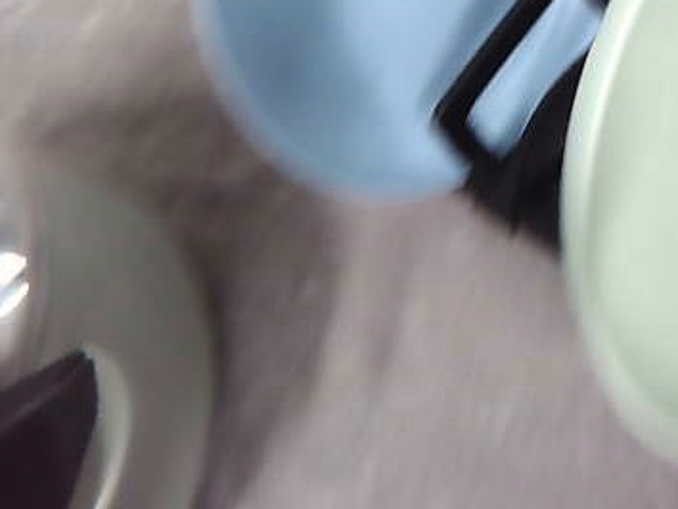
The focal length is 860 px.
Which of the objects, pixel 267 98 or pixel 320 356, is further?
pixel 320 356

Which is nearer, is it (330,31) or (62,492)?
(62,492)

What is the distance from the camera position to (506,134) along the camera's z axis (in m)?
0.375

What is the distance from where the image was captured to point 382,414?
0.383 m

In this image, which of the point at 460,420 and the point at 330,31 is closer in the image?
the point at 330,31

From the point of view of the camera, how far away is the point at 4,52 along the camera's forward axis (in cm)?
56.2

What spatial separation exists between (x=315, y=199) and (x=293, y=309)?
0.183 feet

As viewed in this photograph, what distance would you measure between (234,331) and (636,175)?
0.235 m

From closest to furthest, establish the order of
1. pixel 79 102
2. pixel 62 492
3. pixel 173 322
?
pixel 62 492 < pixel 173 322 < pixel 79 102

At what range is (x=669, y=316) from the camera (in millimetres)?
266

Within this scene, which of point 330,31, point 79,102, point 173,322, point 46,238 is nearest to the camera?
point 46,238

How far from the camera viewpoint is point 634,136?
0.236 metres

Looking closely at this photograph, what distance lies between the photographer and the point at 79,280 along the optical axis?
0.317m

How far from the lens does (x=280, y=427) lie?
0.400m

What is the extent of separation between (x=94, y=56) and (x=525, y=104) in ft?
0.924

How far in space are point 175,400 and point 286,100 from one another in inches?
4.86

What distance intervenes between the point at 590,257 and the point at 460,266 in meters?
0.164

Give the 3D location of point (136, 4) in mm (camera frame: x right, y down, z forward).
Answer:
(-124, -154, 531)

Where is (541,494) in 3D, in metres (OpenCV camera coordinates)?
(0.080, 0.094, 0.347)

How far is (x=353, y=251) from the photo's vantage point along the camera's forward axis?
0.415 meters

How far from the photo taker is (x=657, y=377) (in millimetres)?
254

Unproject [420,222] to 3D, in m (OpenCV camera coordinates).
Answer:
(0.038, -0.015, 0.406)

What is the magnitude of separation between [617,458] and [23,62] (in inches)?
16.62
